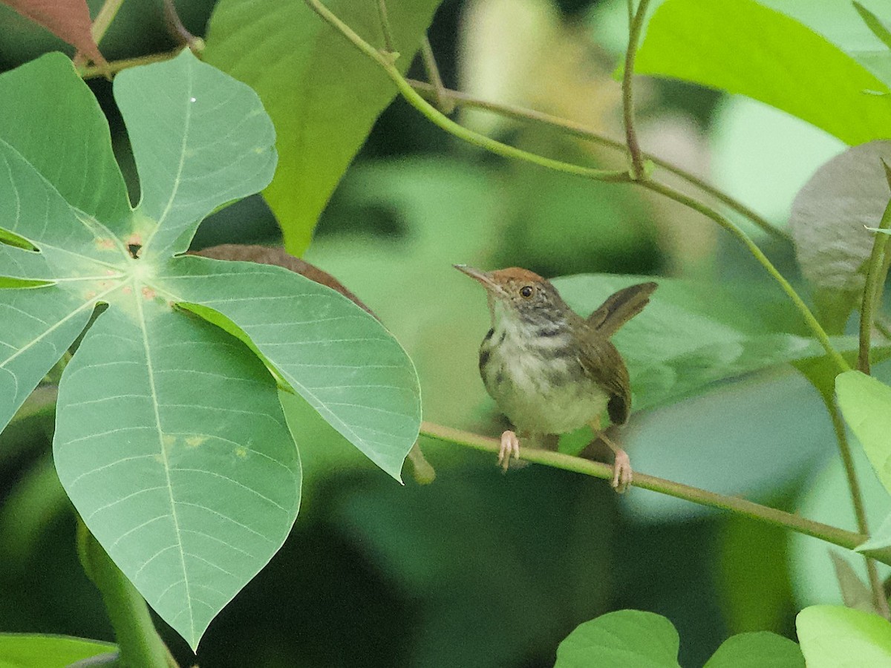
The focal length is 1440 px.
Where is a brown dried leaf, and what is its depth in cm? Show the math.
Position in the image: (279, 261)
Opposite edges: (190, 252), (379, 318)
Apparent span = √((379 - 190)² + (318 - 252)²) = 200 px
Actual span ≈ 6.6 cm
Depth = focal length × actual span / apparent span = 1440 × 6.6 / 200 = 47.5 cm
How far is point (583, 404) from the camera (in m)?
0.692
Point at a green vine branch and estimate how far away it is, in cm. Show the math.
Position in the image: (655, 486)
Opposite edges: (420, 426), (863, 539)
Apparent span = √((863 - 420)² + (539 - 426)²) = 457 px
Actual span ≈ 14.5 cm
Depth = focal length × actual span / apparent span = 1440 × 14.5 / 457 = 45.7 cm
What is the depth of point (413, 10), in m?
0.570
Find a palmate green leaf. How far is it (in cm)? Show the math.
Position in the image: (177, 458)
Opposite edges: (125, 295), (222, 607)
Apparent span = √((222 - 125)² + (607 - 295)²) = 327 px
Actual span ≈ 9.1 cm
Depth = focal length × actual span / apparent span = 1440 × 9.1 / 327 = 40.1 cm
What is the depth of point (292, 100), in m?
0.581
